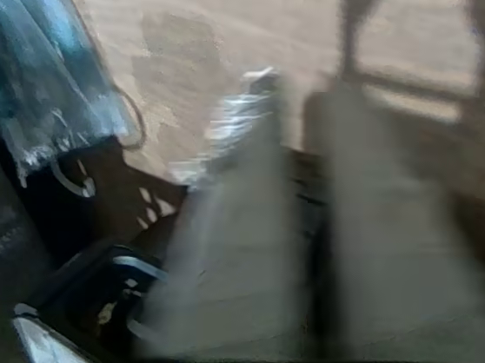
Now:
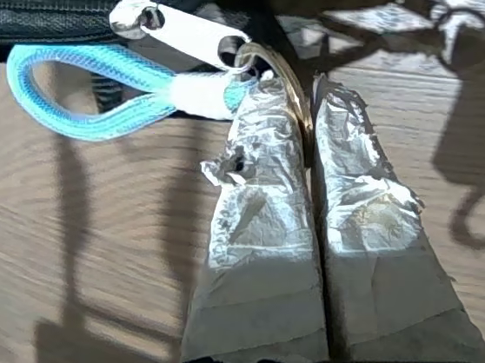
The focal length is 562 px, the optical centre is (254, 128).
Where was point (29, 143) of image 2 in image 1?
out of view
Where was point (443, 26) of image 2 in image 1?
out of view
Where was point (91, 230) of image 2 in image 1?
out of view
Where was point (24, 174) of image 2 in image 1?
out of view
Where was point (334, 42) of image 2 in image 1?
out of view
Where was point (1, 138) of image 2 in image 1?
out of view
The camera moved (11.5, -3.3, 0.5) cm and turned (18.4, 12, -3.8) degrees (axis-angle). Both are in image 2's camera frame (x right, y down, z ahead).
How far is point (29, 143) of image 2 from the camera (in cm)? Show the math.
Match in image 1: out of view, so can't triangulate
Depth: about 38.4 cm
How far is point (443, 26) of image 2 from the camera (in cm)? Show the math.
Match in image 1: out of view, so can't triangulate
Depth: about 24.8 cm
